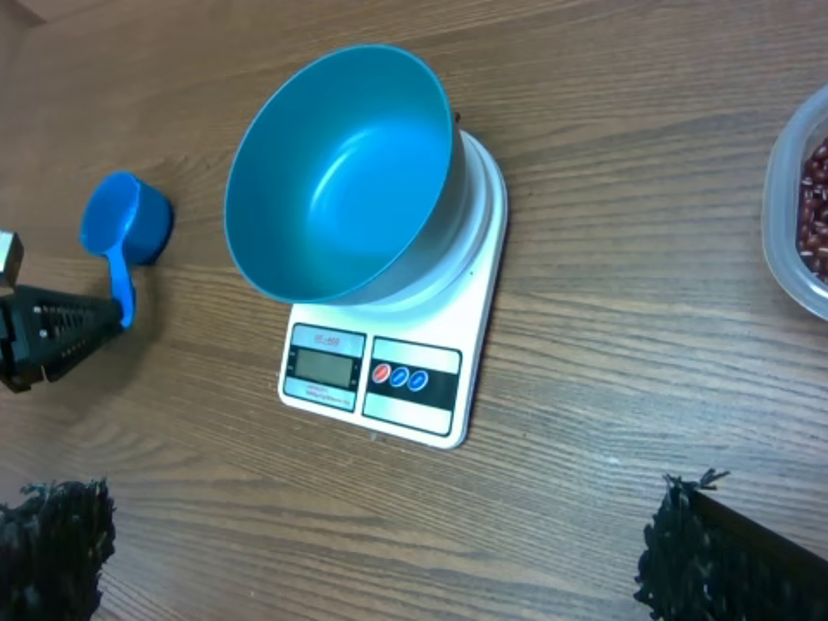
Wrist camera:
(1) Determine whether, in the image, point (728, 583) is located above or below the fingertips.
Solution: below
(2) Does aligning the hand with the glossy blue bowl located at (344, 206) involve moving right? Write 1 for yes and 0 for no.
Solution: 0
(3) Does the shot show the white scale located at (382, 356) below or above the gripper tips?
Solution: above
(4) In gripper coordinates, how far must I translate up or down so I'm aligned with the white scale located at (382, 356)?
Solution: down 12 centimeters
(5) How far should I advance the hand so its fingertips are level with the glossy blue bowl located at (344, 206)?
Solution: roughly 33 centimeters
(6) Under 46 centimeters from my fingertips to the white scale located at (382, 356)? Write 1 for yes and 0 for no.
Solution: 1
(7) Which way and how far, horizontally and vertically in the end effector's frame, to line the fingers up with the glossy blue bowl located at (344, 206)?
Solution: left 3 centimeters; down 3 centimeters
